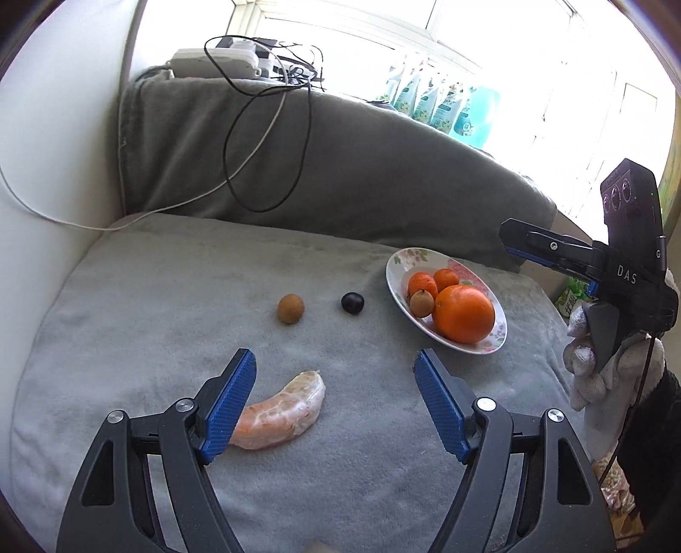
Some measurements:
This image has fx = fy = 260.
How far away does the peeled citrus segment at (285, 411) sit from the point where this was shot in cm? 15.5
Is pixel (340, 402) located more distant from the camera compared to the dark fruit at (352, 303)? Answer yes or no. No.
Which is the more distant of pixel (527, 114) and the loose brown fruit at (290, 309)? pixel (527, 114)
What's the distance from my viewpoint to the grey blanket at (179, 297) in cm? 22.2
How far is pixel (278, 263) from where the picture was taken in cm? 29.9
